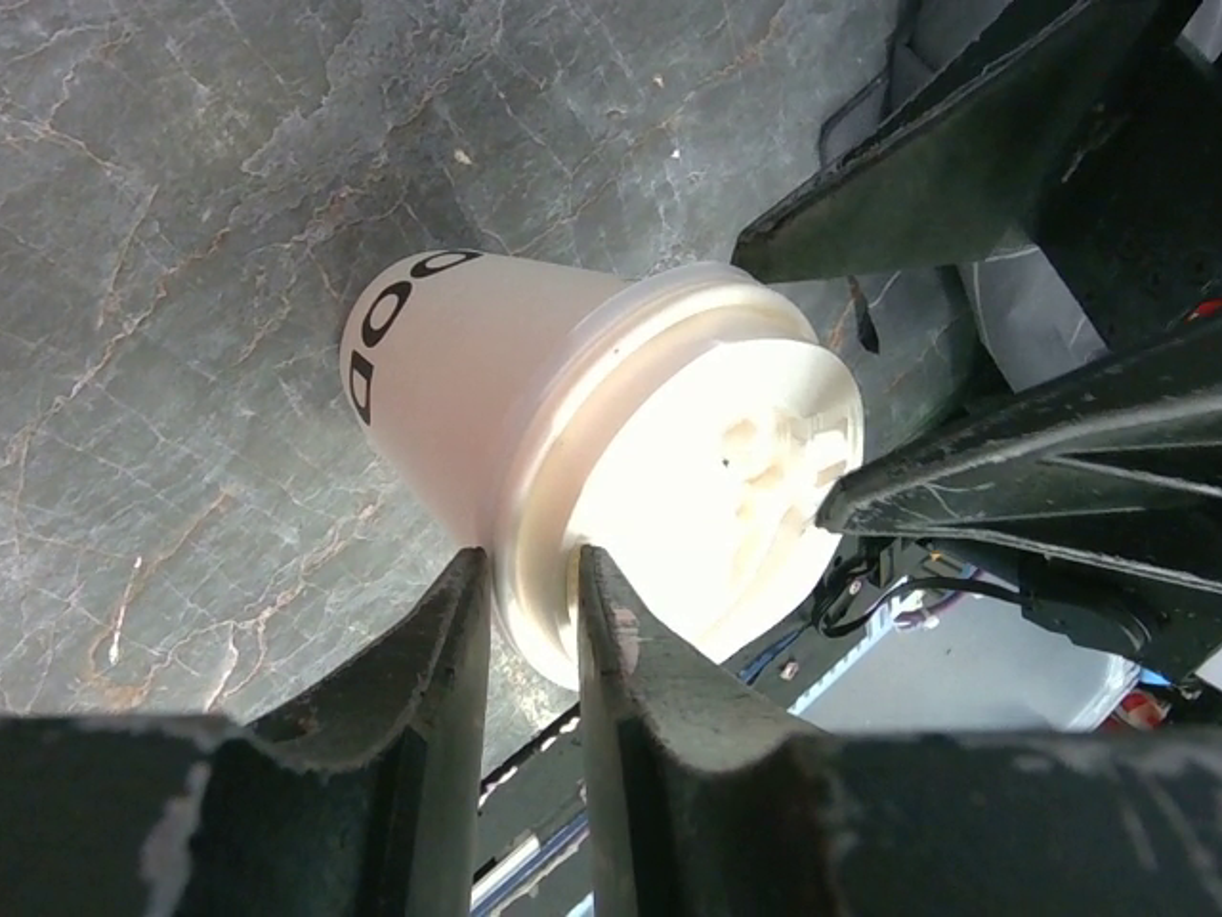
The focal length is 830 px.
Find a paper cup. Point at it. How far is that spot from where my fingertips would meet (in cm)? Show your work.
Where the fingertips would meet: at (529, 564), depth ≈ 14.9 cm
Paper cup: at (596, 409), depth ≈ 13.6 cm
Forward = object depth - fingertip depth = 13.6 - 14.9 = -1.3 cm
Right of the fingertips ≈ 1.1 cm
Down from the fingertips ≈ -2.7 cm
Total distance = √(forward² + right² + down²) = √((-1.3)² + 1.1² + (-2.7)²) = 3.2 cm
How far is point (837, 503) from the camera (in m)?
0.146
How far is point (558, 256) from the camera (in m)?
0.262
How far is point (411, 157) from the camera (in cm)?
22.3
